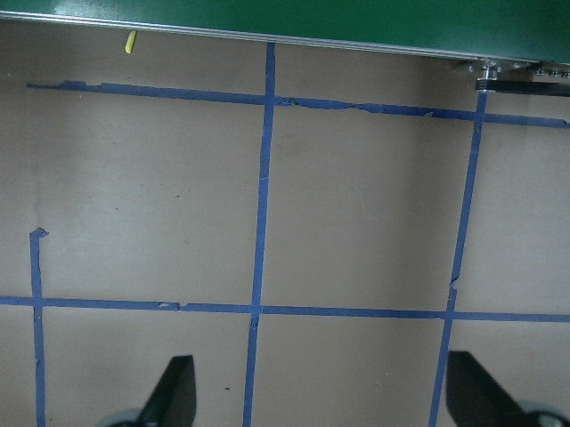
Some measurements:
1. Looking at this photo, what's the depth of the point at (158, 111) in cm?
44.2
2. How far apart are the point at (158, 111) and the point at (445, 257) in real space, point to point in cm?
37.2
3. Need depth of the point at (490, 263) from the camera. I need it in cm.
50.5
4. Calculate the distance from the point at (200, 181) to the point at (367, 374). I need it in cm.
31.5
